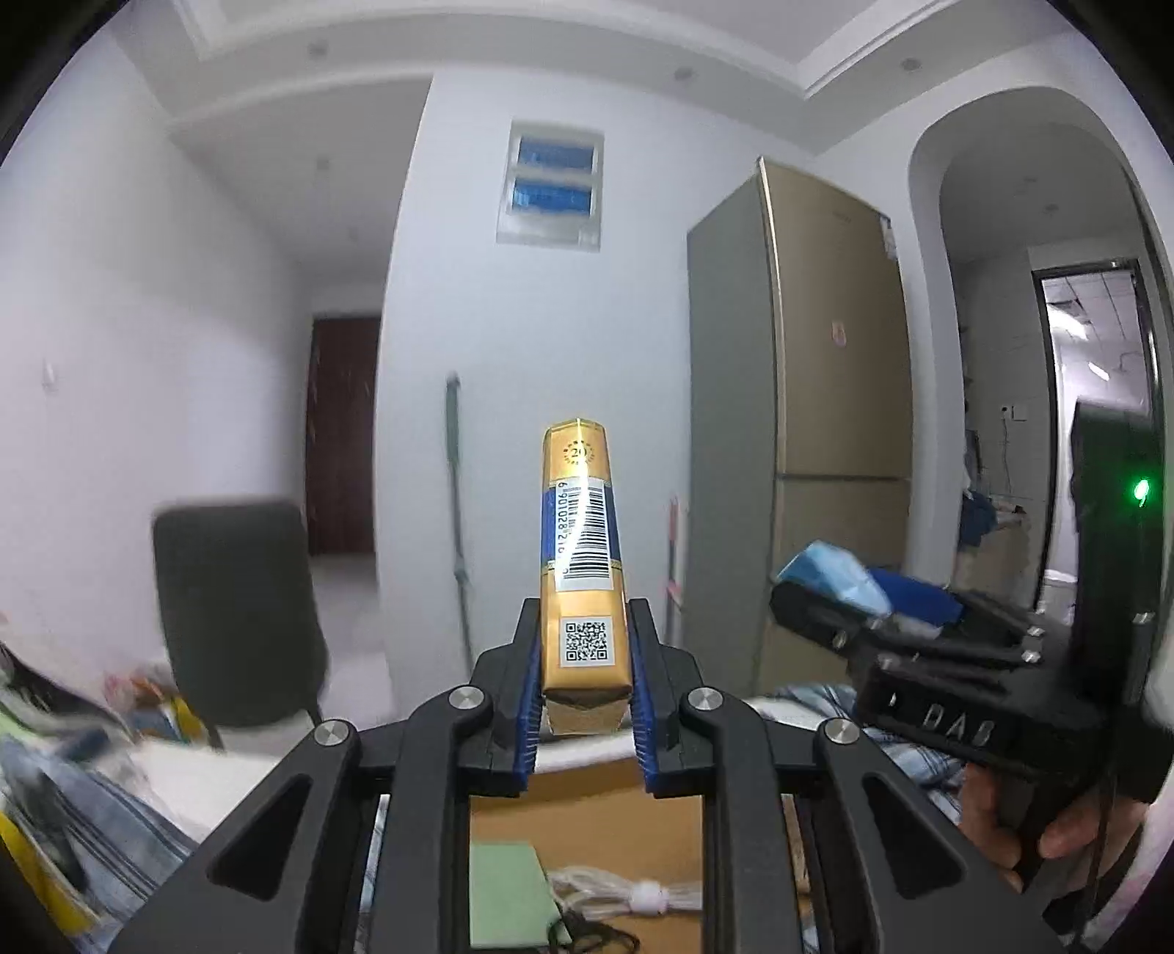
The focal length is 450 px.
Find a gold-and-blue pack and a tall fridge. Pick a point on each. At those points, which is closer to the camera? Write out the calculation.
Gold-and-blue pack: pixel (584, 580), depth ~ 10.8 cm
Tall fridge: pixel (830, 412), depth ~ 95.5 cm
Depths: 10.8 < 95.5
Closer: gold-and-blue pack
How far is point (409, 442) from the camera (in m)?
1.21
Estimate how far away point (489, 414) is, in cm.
126.2
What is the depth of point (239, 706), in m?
0.69
